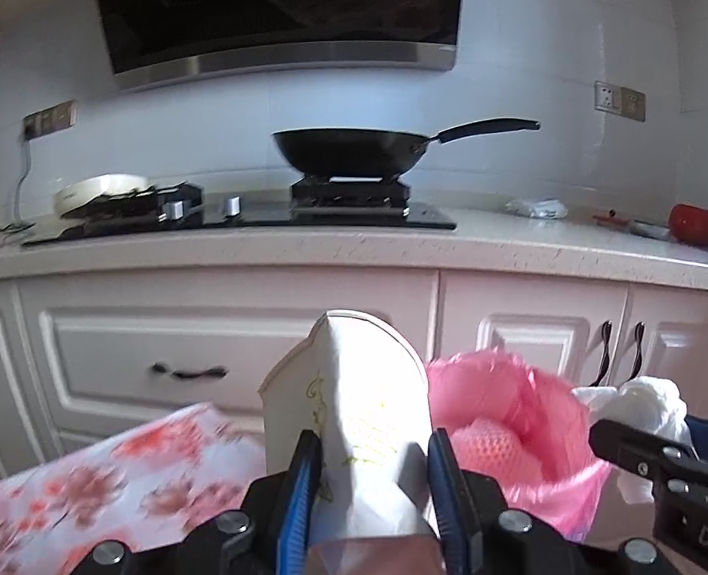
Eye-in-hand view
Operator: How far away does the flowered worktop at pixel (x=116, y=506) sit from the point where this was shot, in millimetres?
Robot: Roughly 309 millimetres from the viewpoint.
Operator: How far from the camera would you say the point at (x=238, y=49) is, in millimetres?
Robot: It's roughly 897 millimetres from the lens.
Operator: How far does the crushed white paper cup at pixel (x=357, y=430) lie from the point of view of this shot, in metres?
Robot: It's 0.102 metres away.
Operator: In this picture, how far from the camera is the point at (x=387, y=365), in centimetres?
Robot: The depth is 13.5 centimetres.
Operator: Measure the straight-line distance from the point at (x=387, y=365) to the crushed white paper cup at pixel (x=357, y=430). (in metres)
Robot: Somewhere around 0.037 metres.
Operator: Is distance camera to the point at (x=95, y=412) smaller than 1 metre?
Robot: yes
